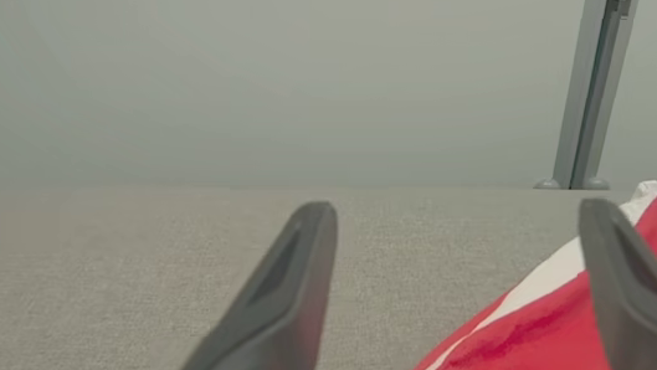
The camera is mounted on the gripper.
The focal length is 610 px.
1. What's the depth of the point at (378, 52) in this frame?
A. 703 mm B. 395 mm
A.
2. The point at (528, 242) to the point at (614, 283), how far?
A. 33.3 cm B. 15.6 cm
A.
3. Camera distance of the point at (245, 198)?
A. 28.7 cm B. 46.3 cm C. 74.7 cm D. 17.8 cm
B.
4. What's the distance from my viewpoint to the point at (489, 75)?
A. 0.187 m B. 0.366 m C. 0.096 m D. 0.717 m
D.
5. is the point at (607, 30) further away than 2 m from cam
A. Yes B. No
B.
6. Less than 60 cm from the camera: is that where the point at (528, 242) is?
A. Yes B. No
A.
